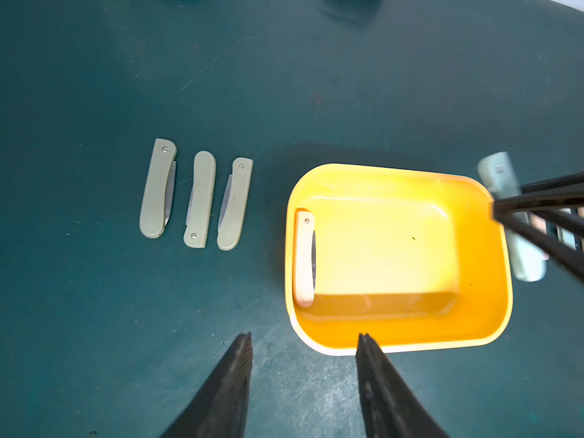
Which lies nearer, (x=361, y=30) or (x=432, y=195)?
(x=432, y=195)

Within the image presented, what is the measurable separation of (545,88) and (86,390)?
2.366 ft

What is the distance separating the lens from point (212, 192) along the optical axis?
27.4 cm

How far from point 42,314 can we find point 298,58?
0.38 meters

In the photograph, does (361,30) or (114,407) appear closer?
(114,407)

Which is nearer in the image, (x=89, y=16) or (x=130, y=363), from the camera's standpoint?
(x=130, y=363)

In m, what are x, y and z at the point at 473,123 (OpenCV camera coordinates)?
(0.272, -0.134, 0.348)

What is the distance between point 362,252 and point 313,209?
76 millimetres

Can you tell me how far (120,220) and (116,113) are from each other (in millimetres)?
111

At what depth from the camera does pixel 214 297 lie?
26.2cm

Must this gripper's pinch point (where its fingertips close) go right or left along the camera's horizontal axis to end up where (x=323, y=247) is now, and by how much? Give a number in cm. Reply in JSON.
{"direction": "right", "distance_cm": 3.1}

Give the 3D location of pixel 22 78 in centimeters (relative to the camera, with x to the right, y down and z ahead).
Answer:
(-28.0, -13.7, 26.9)

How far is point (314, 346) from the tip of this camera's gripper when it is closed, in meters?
0.12

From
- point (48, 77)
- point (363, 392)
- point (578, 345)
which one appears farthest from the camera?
point (578, 345)

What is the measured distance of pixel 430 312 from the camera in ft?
0.94

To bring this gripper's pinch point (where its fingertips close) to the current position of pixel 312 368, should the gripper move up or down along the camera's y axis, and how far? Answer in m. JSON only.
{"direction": "down", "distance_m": 0.101}

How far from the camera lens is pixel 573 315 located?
0.33m

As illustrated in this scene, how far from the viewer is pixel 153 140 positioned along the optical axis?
0.28 meters

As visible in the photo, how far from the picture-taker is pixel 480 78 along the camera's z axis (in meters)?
0.36

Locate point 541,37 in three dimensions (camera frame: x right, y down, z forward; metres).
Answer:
(0.445, -0.302, 0.401)

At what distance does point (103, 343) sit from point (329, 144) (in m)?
0.30

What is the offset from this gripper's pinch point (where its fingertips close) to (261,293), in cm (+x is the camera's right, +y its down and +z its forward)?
(-3.8, 2.6, 17.3)

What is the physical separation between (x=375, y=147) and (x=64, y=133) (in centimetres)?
35.0

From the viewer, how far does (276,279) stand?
27.3 centimetres

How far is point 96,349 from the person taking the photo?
24.2 centimetres

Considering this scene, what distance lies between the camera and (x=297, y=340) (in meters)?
0.27

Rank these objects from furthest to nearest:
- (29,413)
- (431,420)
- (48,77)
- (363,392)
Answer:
(48,77)
(29,413)
(363,392)
(431,420)
